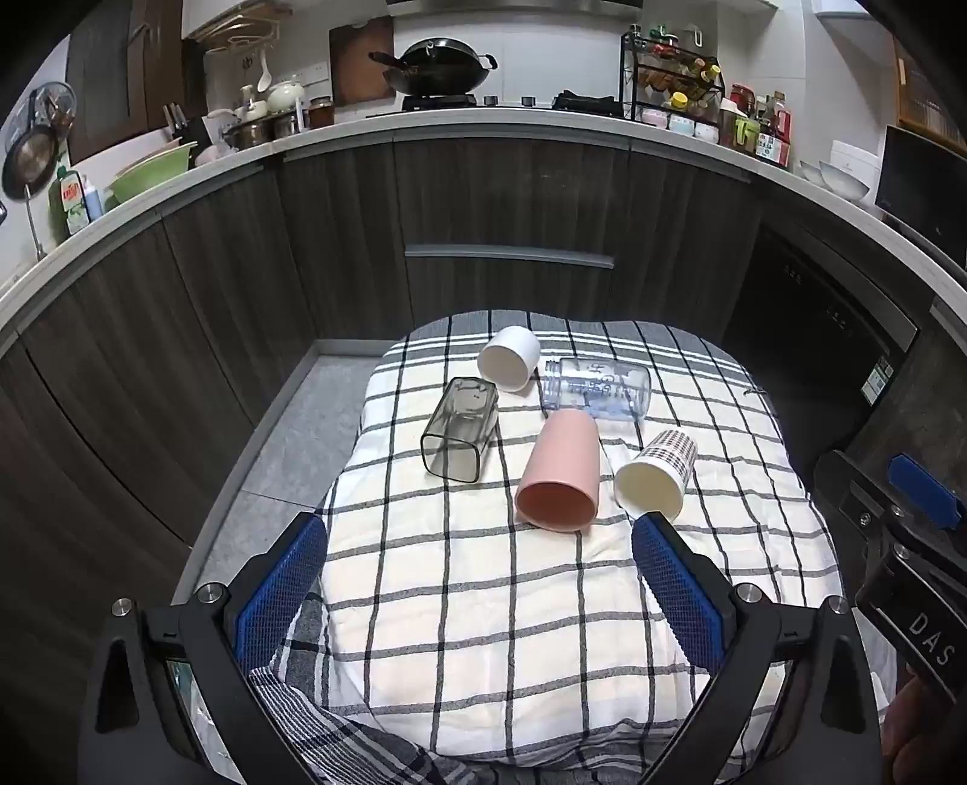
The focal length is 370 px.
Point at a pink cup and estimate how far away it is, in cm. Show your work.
Position in the image: (555, 497)
Opposite edges: (547, 529), (586, 413)
Size in pixels = sqrt((586 - 547)**2 + (529 - 413)**2) = 122 px
Real size ~ 12.1 cm
Depth = focal length * real size / size in pixels = 370 * 12.1 / 122 = 36.7 cm
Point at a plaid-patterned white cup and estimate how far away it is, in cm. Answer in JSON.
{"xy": [650, 483], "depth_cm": 31.5}
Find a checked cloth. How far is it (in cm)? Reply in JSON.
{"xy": [458, 642], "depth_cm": 26.2}
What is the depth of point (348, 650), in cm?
25.1
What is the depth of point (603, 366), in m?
0.407
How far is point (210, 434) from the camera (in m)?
0.763
